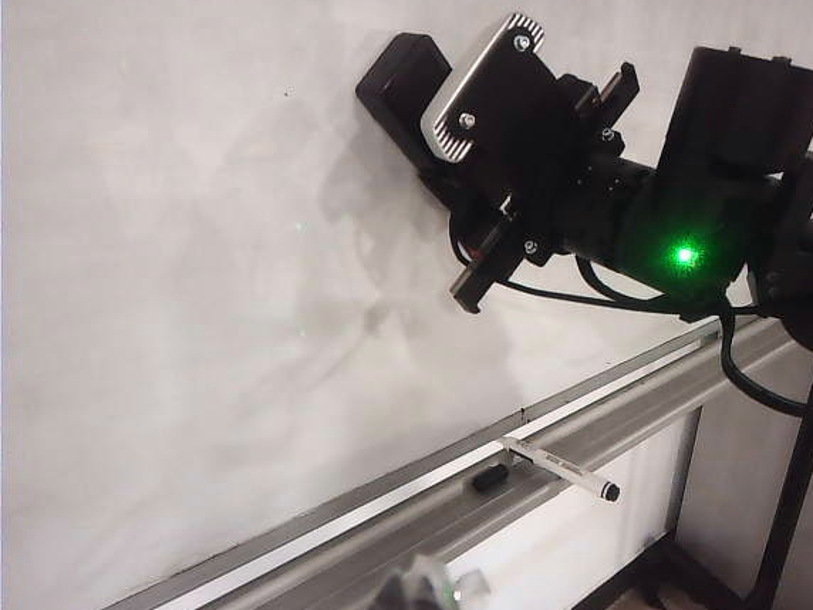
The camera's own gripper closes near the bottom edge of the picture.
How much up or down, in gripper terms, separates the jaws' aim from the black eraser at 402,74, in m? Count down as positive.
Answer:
-0.033
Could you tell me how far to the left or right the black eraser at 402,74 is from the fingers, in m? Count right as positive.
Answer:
-0.029
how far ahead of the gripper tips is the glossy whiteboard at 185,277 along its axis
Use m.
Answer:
0.258
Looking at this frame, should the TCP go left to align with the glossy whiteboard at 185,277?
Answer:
yes
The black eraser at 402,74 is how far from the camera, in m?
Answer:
0.361
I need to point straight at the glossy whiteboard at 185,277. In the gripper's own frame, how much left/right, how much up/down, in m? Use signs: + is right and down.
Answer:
(-0.146, 0.063)
